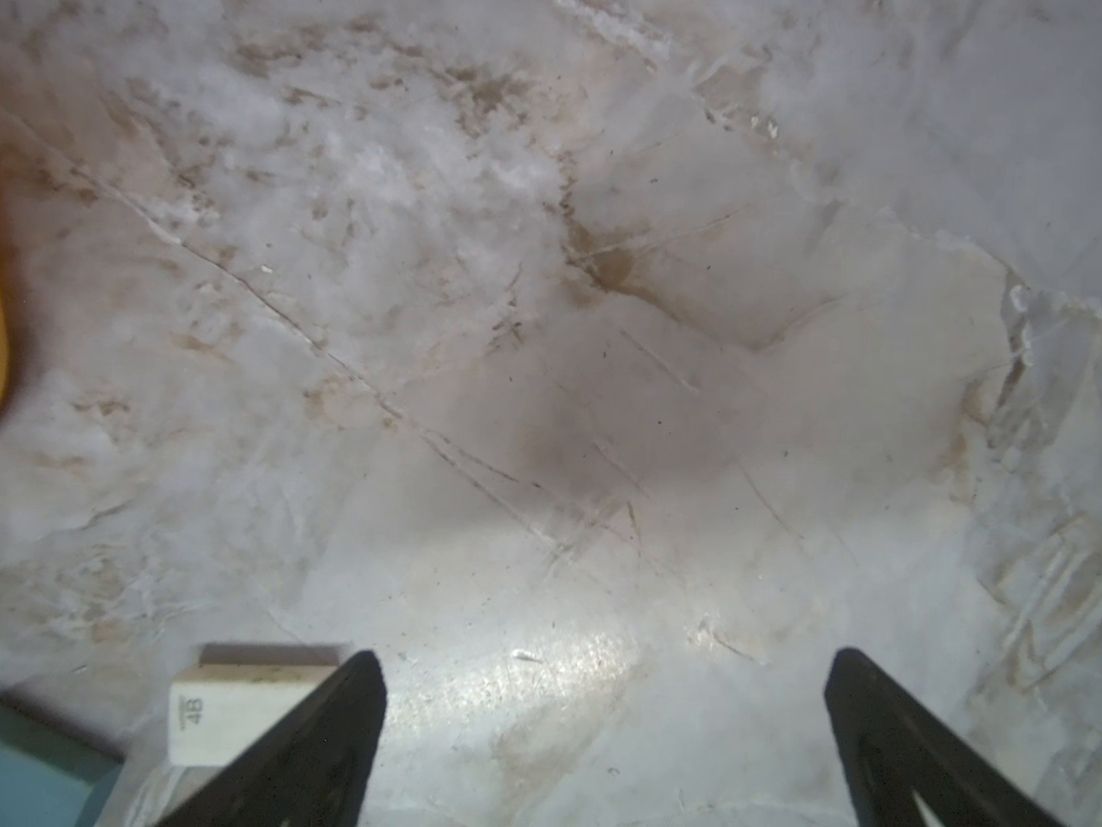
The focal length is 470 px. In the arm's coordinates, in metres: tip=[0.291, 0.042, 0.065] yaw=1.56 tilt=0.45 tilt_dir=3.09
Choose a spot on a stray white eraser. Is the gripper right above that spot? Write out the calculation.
Stray white eraser: at (226, 699)
Where the gripper would land: (608, 580)
Error right in the image ≈ -0.111 m
Error up in the image ≈ -0.028 m
Image right, in the arm's axes = (cos(yaw), sin(yaw)) = (cos(1.56), sin(1.56)) = (0.011, 1.000)
Image up, in the arm's axes = (-sin(yaw), cos(yaw)) = (-1.000, 0.011)
Move = error right × image right + error up × image up = -0.111 × (0.011, 1.000) + (-0.028) × (-1.000, 0.011) = (0.027, -0.111) m
New position = tip + move = (0.291, 0.042) + (0.027, -0.111) = (0.318, -0.069) m
Distance to move = √(0.027² + (-0.111)²) = 0.114 m
Lined up (within 0.02 m)? 0.114 ≥ 0.02, so no
